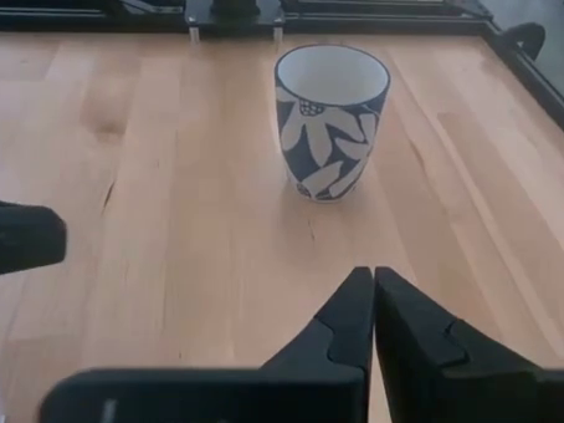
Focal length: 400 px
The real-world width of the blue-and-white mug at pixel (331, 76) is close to 7.5 centimetres.
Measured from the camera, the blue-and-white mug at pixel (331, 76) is 32.5 centimetres away.
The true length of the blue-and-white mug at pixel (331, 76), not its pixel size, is 12.6 centimetres.
